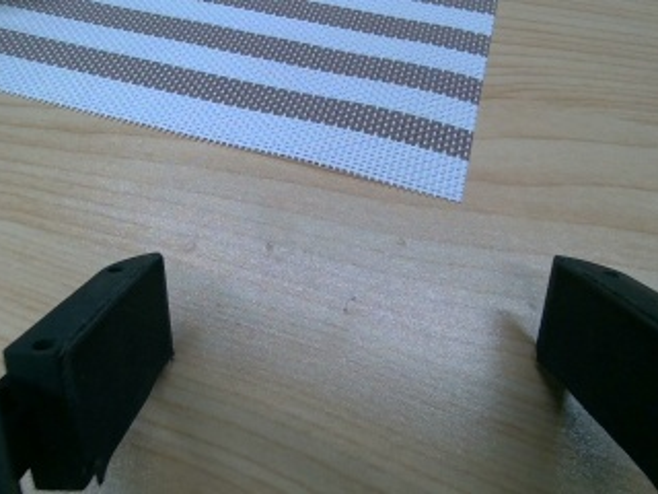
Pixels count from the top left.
- the spot at pixel (44, 287) depth estimate: 4.2 inches
- the spot at pixel (249, 33) vs the spot at pixel (132, 182) nearer: the spot at pixel (132, 182)
- the spot at pixel (132, 182) ↔ the spot at pixel (229, 175) distance: 1.1 inches
- the spot at pixel (249, 33) distance from the spot at pixel (114, 309): 4.7 inches
